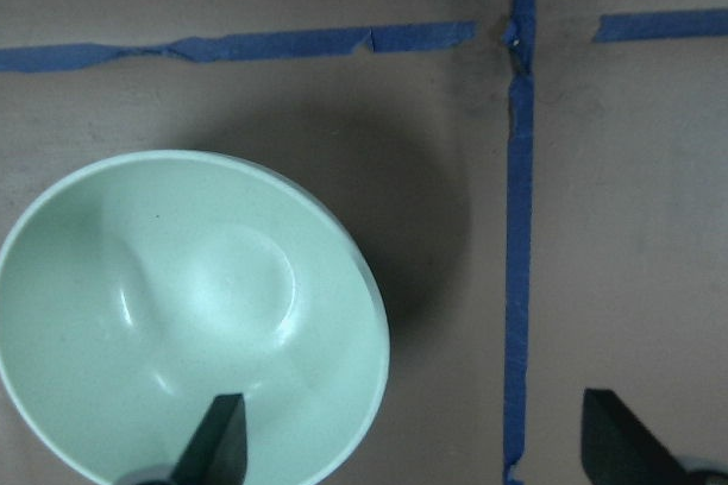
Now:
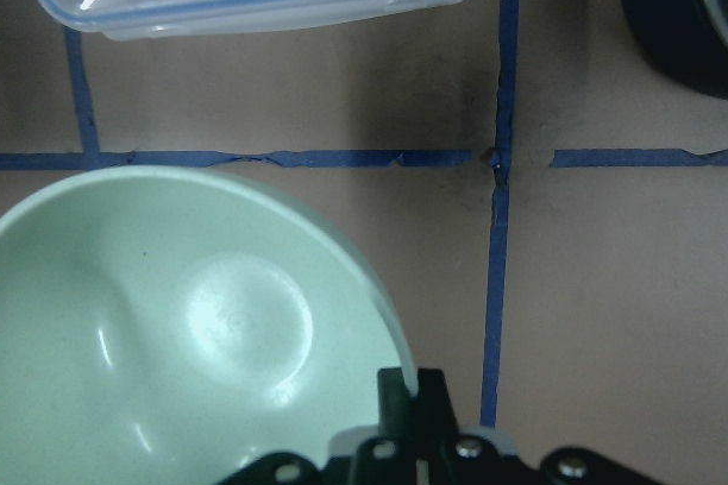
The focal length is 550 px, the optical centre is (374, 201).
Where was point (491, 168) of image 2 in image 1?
[506, 48]
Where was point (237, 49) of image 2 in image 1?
out of view
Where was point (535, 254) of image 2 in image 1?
[575, 179]
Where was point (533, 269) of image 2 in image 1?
[572, 201]
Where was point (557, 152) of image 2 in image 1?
[604, 19]
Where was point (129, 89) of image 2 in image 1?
out of view
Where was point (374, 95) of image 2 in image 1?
out of view
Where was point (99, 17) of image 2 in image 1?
out of view
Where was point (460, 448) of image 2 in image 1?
on the gripper
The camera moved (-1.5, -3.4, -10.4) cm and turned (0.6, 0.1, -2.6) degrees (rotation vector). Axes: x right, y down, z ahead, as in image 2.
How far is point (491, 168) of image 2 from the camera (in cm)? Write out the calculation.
In image 1: (506, 48)
Lens distortion: small
With the camera's turn undone = (506, 48) rotated by (-0.6, -0.1, 2.6) degrees = (511, 60)
Parallax in y = 60 - 168 = -108 px
Pixels from centre = 60 - 201 = -141 px
Depth = (focal length * move down - pixels from centre * move ahead) / parallax = (550 * (-3.4) - (-141) * (-10.4)) / (-108) = (-1870 - 1466.4) / (-108) = -3336.4 / (-108) = 30.9 cm
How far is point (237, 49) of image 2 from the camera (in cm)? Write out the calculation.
In image 1: out of view, so can't triangulate
Depth by eye ≈ 30.2 cm
